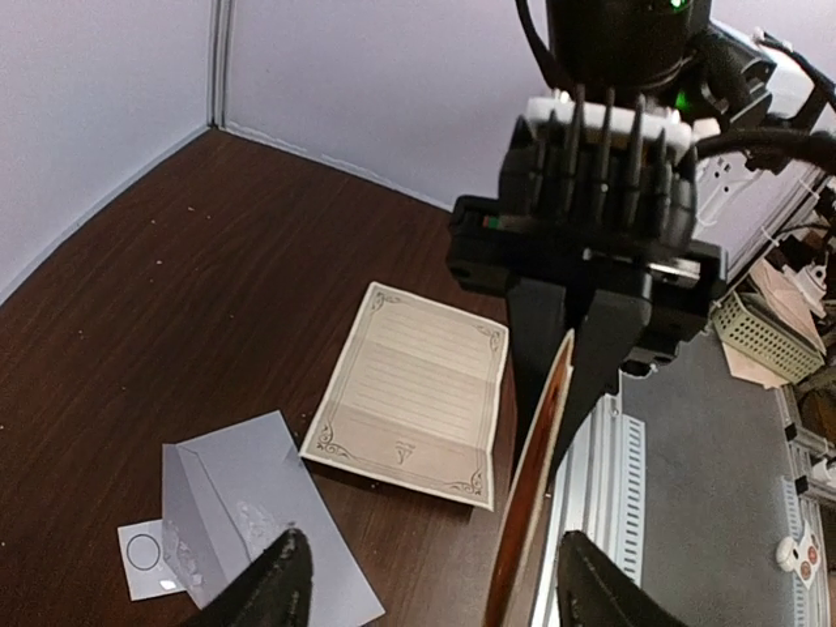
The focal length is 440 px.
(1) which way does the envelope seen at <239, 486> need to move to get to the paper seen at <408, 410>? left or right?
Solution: right
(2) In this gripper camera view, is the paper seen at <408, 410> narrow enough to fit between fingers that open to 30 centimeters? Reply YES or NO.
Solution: YES
